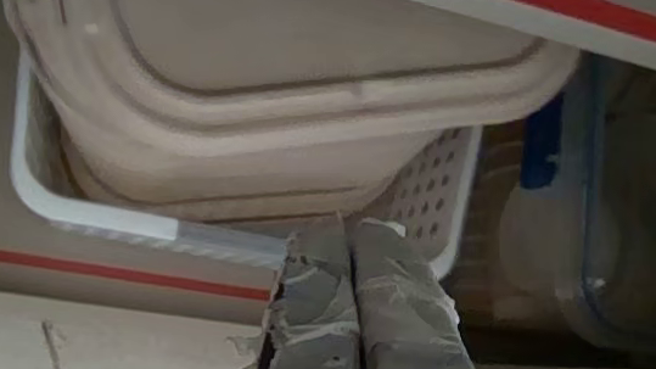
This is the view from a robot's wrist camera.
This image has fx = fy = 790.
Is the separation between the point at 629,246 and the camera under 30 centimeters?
no
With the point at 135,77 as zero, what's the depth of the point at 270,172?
11.0 centimeters
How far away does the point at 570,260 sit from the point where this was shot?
49.8 centimeters
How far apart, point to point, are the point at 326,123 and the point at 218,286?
29.6 centimeters
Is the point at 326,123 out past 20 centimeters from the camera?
yes
